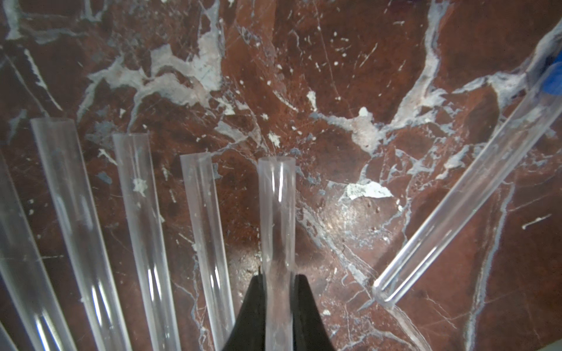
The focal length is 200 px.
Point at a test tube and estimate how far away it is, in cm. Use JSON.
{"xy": [133, 157], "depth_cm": 11.1}
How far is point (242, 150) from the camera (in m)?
0.112
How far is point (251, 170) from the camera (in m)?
0.114
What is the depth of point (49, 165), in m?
0.111
